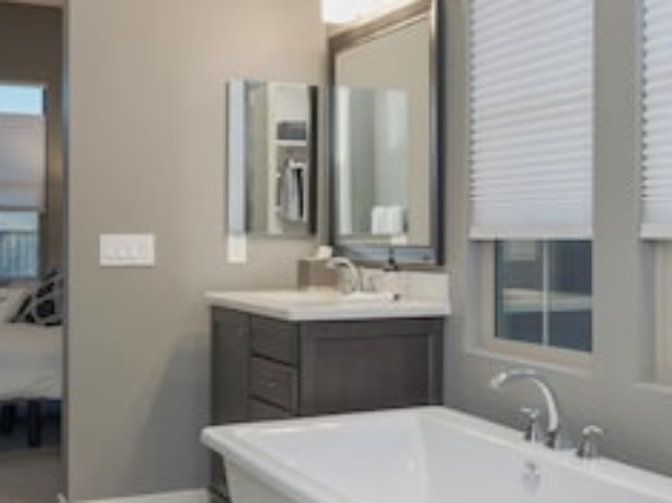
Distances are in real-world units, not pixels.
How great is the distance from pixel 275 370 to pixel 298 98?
56.7 inches

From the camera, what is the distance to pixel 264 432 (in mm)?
2988

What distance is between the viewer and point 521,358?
324 cm

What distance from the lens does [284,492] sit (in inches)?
95.4

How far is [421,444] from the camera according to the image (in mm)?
3182

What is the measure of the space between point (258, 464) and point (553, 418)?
788 mm

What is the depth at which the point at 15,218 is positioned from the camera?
26.9 ft

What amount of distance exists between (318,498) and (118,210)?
93.1 inches

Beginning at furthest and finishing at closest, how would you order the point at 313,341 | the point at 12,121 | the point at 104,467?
1. the point at 12,121
2. the point at 104,467
3. the point at 313,341

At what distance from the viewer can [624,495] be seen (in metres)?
2.31

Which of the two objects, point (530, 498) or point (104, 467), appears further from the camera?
point (104, 467)

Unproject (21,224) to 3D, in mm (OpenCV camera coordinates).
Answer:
(-2447, -217, 8231)

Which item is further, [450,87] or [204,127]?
[204,127]

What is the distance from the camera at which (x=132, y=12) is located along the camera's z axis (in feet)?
14.2

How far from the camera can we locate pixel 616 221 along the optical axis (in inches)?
107

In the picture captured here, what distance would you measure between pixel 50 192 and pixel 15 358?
282 centimetres

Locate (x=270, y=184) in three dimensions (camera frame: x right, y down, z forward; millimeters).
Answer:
(-281, -301, 4538)

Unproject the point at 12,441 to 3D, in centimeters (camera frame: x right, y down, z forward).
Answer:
(-182, 108, 598)

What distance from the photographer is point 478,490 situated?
292 centimetres

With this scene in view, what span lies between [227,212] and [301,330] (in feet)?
3.80

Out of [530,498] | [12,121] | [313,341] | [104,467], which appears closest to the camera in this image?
[530,498]

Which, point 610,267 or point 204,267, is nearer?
point 610,267

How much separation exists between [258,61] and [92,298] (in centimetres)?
126
